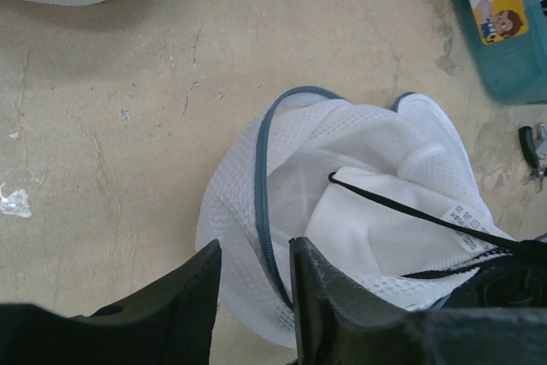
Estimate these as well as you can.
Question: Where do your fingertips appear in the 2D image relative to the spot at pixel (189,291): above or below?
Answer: above

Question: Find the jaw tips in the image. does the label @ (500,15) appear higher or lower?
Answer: higher

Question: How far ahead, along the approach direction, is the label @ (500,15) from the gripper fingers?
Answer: 10.6 in

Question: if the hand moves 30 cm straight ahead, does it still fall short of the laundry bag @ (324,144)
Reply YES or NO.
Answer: NO

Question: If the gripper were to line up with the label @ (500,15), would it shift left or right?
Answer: right

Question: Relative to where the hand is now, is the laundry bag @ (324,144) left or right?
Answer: right

